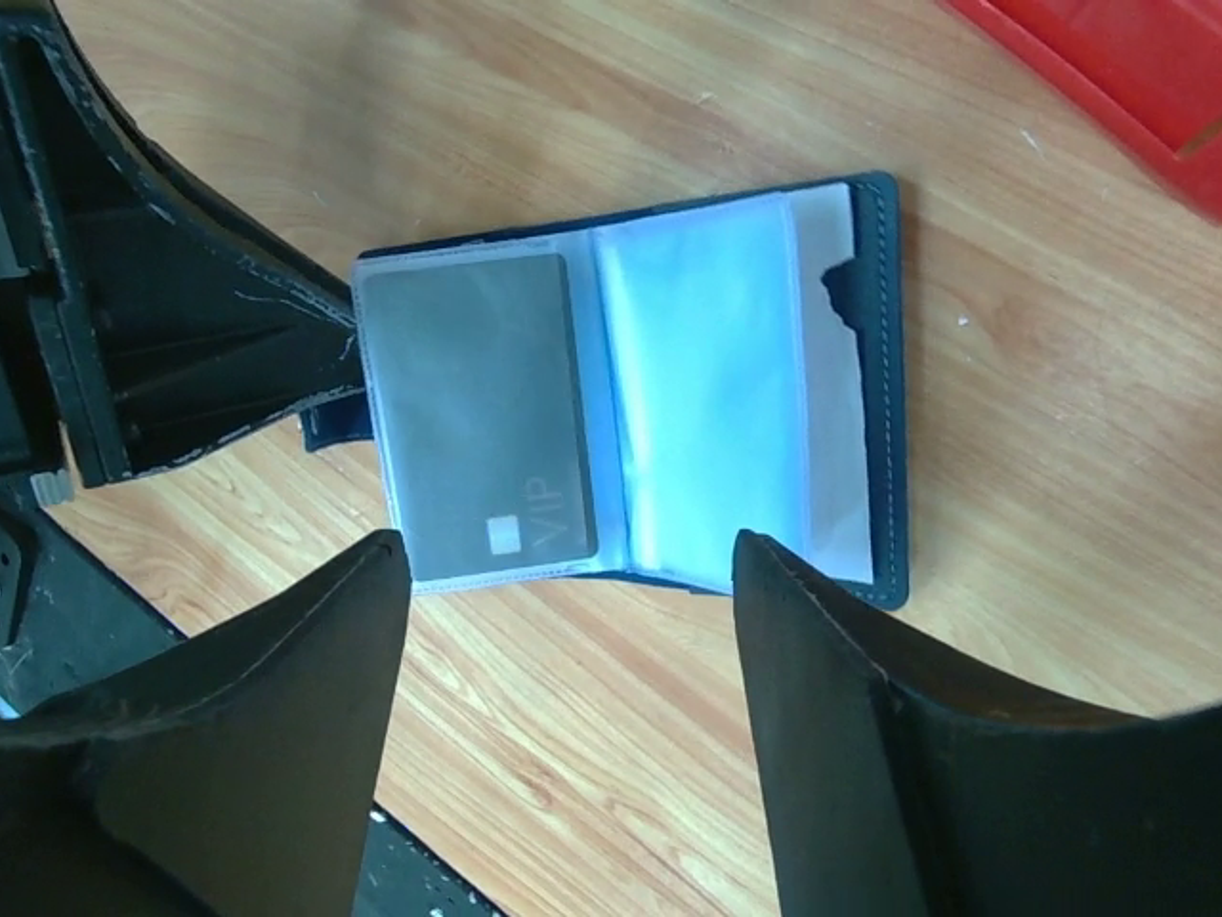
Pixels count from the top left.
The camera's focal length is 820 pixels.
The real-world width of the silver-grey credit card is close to 5.5 cm.
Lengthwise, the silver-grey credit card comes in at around 8.5 cm.
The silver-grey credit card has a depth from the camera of 21.8 cm.
